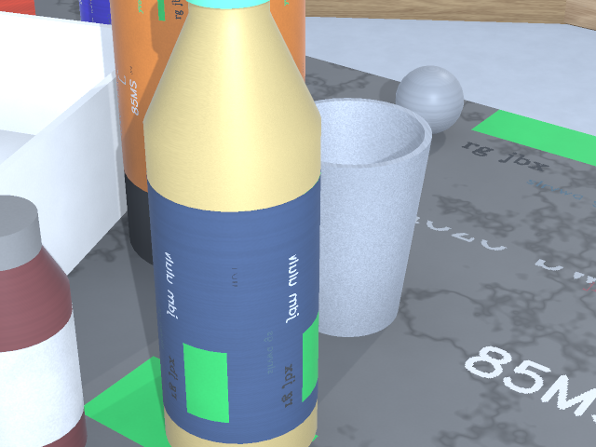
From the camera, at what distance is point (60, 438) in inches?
16.51

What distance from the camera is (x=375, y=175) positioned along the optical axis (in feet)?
1.475

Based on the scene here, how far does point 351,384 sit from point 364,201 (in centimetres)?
7.6

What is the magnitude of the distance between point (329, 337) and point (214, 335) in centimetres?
11.5

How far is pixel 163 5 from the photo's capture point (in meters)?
0.475

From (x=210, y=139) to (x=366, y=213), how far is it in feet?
0.386

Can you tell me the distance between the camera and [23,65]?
645 millimetres

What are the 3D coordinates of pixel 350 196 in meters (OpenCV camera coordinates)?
(0.021, -0.011, 0.454)

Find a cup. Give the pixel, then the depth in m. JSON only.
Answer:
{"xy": [367, 209], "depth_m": 0.459}

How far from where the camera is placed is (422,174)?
18.53 inches

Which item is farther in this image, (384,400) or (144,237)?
(144,237)

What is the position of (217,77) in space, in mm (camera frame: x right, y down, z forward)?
(-25, -45, 356)

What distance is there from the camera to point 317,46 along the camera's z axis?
2.872 m

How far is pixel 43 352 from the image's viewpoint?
39.8cm

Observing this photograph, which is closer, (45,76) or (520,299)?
(520,299)

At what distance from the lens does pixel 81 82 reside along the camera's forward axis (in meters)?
0.638

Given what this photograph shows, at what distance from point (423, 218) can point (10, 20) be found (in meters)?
0.253
